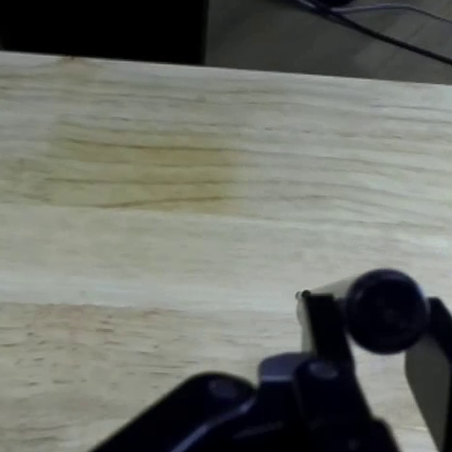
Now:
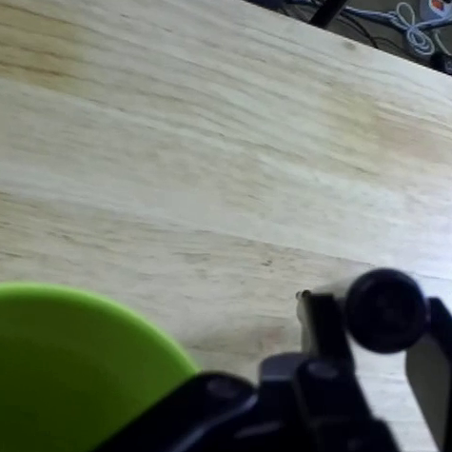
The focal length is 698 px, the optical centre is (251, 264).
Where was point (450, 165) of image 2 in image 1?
out of view
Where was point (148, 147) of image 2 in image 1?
[294, 248]
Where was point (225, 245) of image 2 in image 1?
hidden
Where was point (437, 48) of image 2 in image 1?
out of view
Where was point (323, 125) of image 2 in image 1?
out of view
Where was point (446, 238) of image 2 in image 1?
out of view
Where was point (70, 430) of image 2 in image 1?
out of view
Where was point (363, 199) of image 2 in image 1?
out of view
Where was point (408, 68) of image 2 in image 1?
out of view
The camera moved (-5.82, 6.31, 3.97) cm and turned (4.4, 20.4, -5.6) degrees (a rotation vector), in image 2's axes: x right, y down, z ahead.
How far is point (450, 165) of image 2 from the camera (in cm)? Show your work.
Match in image 1: out of view, so can't triangulate
Depth ≈ 38.3 cm
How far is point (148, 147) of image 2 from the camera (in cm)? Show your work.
Match in image 1: (294, 248)
Lens distortion: small
Corrected for the turn = (294, 248) rotated by (-4.4, -20.4, 5.6) degrees = (38, 294)
Parallax in y = 294 - 147 = 147 px
Pixels from centre = 294 - 264 = 30 px
Depth = (focal length · move down - pixels from centre · move ahead) / parallax = (698 · 6.31 - 30 · 3.97) / 147 = (4404.38 - 119.1) / 147 = 4285.28 / 147 = 29.2 cm
